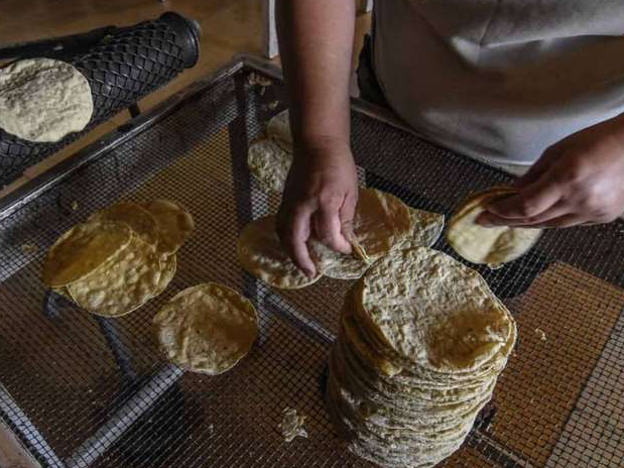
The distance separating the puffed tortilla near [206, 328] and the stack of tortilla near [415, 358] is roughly 27.9 cm.
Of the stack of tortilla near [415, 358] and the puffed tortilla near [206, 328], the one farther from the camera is the puffed tortilla.
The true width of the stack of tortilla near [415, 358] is 15.2 cm.
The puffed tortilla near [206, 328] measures 12.0 cm across.
